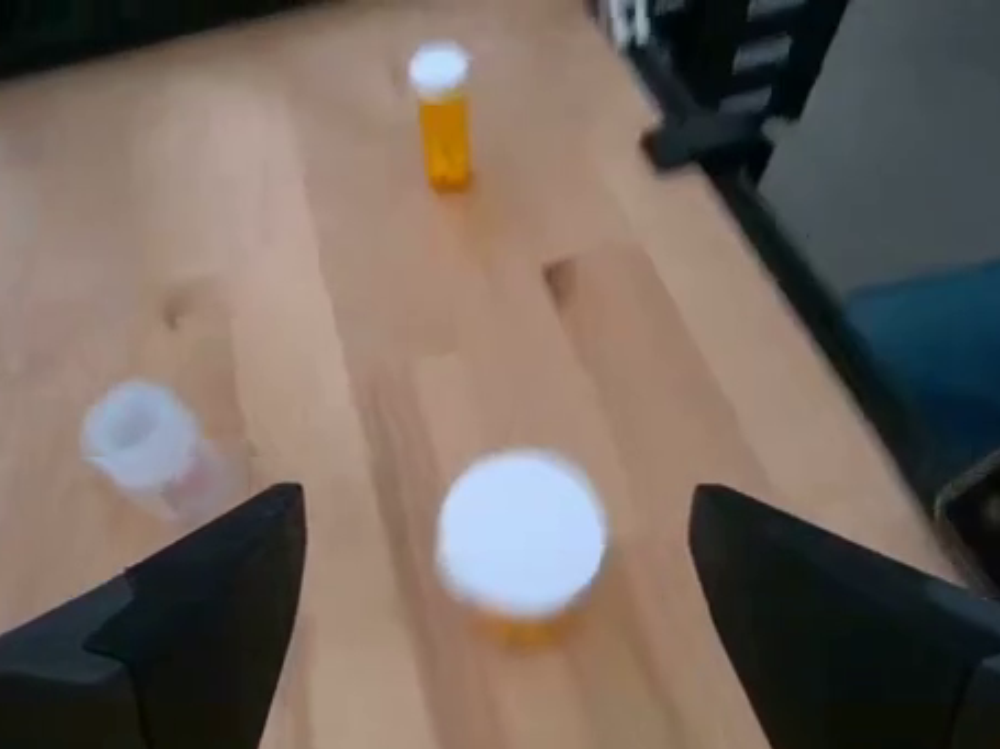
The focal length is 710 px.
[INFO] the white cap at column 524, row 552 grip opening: 4 cm
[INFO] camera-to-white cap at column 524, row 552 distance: 18 cm
